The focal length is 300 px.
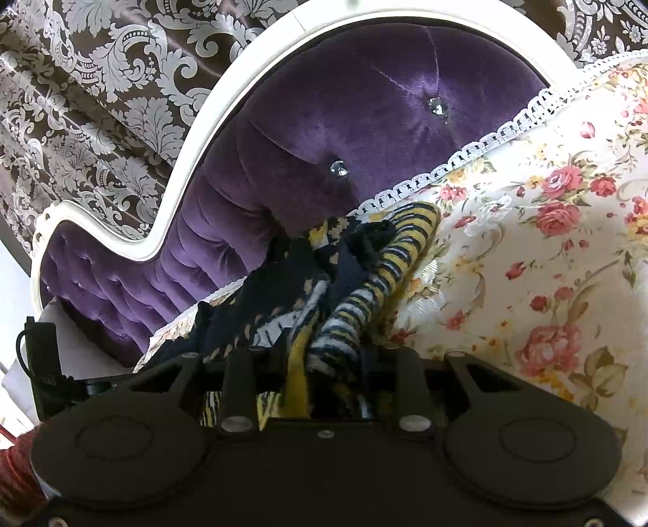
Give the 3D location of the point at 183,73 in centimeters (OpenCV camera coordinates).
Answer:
(-16.4, -22.0, 26.2)

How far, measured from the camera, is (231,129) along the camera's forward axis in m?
0.27

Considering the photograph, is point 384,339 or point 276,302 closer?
point 384,339

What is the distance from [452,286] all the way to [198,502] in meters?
0.12

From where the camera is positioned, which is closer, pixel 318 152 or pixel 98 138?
pixel 318 152

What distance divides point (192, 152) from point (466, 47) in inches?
12.57

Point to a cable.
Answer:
(18, 347)

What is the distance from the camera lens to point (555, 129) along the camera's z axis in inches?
5.16

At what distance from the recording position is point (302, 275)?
0.636 feet

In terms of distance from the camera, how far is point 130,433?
46 millimetres

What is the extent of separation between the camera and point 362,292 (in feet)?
0.41

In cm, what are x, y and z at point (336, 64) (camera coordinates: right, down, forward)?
(0.7, -15.7, 19.6)

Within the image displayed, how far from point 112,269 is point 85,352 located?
24.2 centimetres

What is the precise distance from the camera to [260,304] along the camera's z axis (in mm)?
205

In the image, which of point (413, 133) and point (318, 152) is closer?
point (413, 133)

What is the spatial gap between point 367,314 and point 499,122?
169mm

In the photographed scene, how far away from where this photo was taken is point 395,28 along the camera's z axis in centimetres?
16.9

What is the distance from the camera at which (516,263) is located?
0.11 meters
